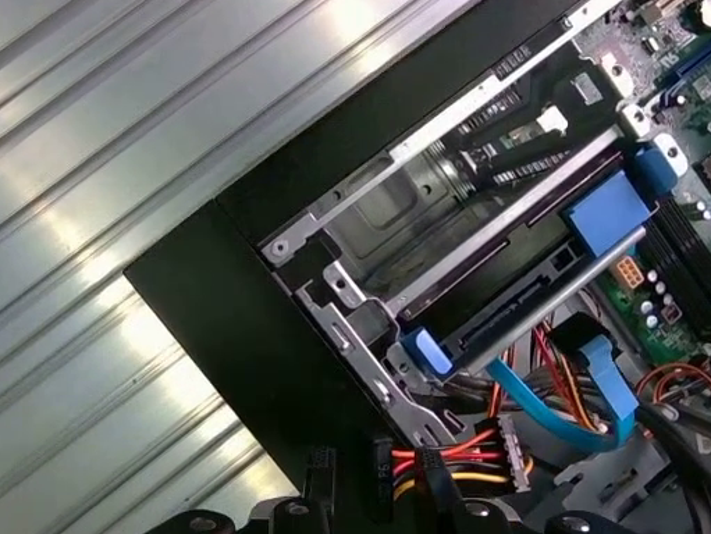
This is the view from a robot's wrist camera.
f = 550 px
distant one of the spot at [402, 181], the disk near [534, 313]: The spot at [402, 181]
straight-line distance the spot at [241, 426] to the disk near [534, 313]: 8.3 inches
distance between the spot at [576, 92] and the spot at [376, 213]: 6.0 inches
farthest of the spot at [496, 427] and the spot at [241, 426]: The spot at [241, 426]
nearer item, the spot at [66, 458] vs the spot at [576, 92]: The spot at [576, 92]
